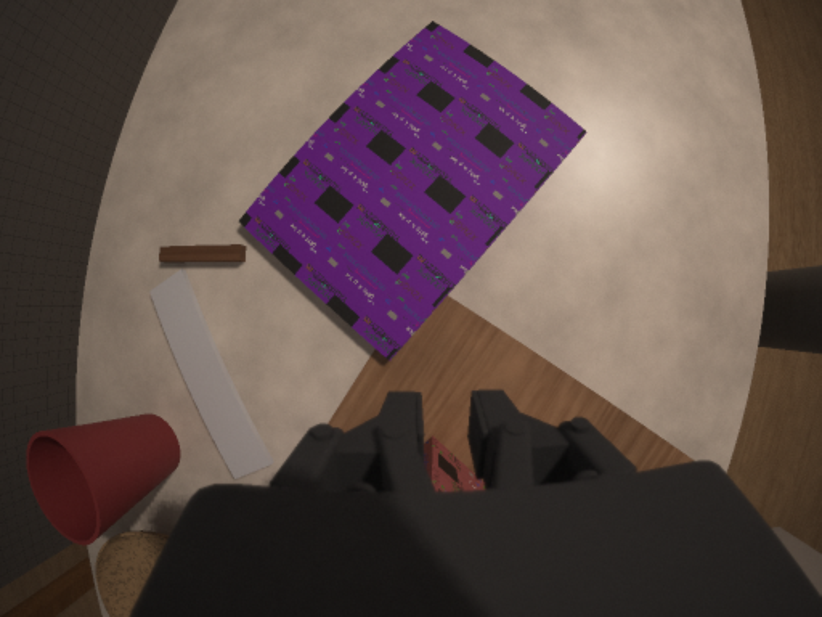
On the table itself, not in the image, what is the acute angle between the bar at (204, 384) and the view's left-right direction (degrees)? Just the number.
63
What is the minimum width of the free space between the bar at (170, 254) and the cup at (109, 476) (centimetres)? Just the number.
12
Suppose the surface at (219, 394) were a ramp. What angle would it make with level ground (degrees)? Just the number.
0
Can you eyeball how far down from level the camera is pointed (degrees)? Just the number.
87
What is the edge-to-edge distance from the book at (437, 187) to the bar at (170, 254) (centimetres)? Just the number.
1
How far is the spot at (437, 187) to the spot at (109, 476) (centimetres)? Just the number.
27
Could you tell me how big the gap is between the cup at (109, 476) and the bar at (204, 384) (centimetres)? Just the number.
4
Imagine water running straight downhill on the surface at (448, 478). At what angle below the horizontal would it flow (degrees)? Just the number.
90
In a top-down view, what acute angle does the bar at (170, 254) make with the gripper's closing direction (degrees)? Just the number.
2
